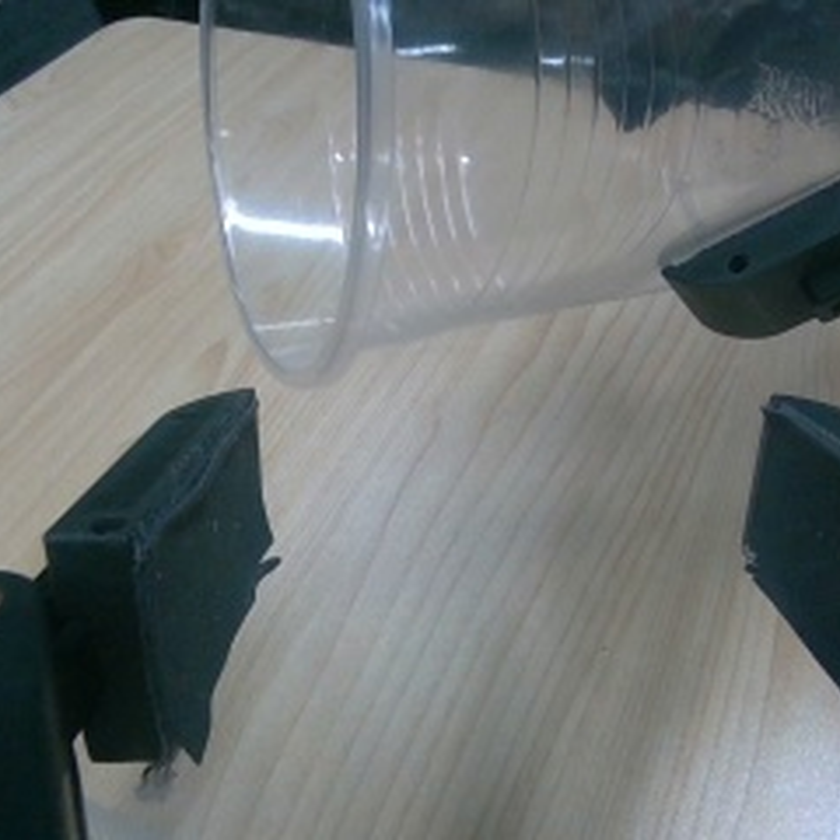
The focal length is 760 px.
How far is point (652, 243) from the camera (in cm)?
11.3
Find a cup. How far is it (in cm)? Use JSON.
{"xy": [579, 183], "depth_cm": 9.7}
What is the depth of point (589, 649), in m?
0.206
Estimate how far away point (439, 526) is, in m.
0.233
